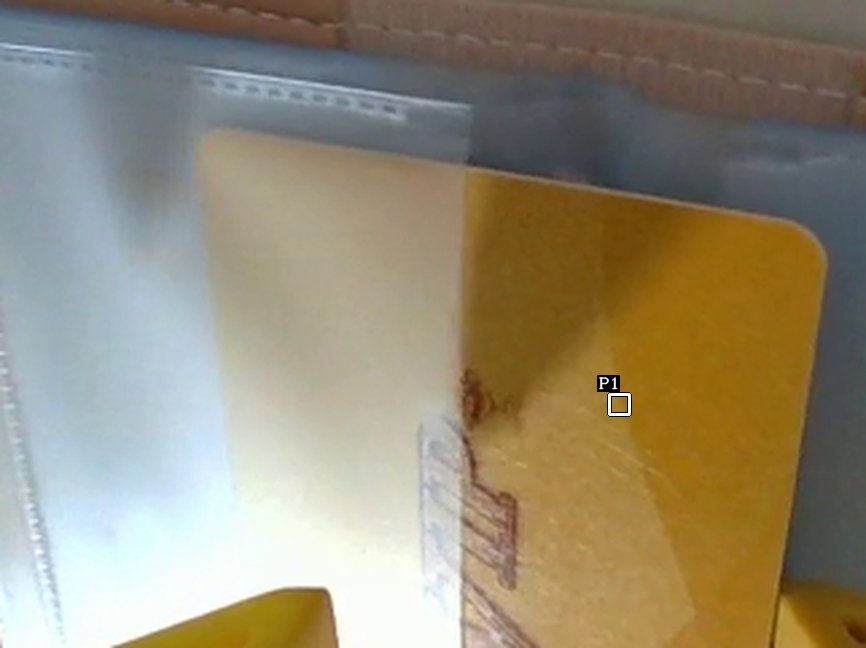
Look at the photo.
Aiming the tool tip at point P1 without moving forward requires 0.6cm right and 2.3cm up.
